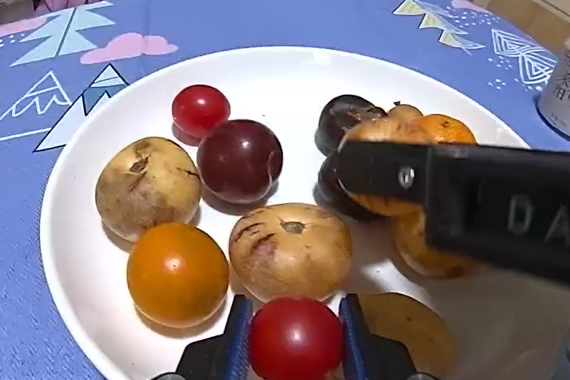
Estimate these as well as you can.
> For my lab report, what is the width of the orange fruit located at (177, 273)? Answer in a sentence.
In reality, the orange fruit located at (177, 273) is 3.6 cm wide.
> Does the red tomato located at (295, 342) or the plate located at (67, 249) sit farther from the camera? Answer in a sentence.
Of the pair the red tomato located at (295, 342) and the plate located at (67, 249), the one farther out is the plate.
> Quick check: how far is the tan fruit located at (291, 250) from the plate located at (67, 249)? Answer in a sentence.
The plate located at (67, 249) lies at a distance from the tan fruit located at (291, 250) of about 8.8 cm.
